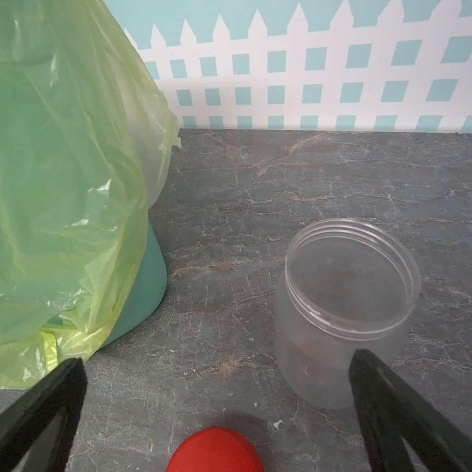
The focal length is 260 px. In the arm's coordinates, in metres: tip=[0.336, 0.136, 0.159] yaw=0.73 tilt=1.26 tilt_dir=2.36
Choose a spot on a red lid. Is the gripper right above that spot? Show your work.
Red lid: pixel (214, 450)
Spot straight below the gripper: (242, 443)
Gap right in the image ≈ -0.019 m
Gap up in the image ≈ -0.003 m
Image right, in the arm's axes = (cos(yaw), sin(yaw)) = (cos(0.73), sin(0.73)) = (0.745, 0.667)
Image up, in the arm's axes = (-sin(yaw), cos(yaw)) = (-0.667, 0.745)
Move = gap right × image right + gap up × image up = -0.019 × (0.745, 0.667) + (-0.003) × (-0.667, 0.745) = (-0.012, -0.015) m
New position = tip + move = (0.336, 0.136) + (-0.012, -0.015) = (0.324, 0.121) m
Distance to move = √((-0.012)² + (-0.015)²) = 0.019 m
Lined up (within 0.02 m)? 0.019 < 0.02, so yes
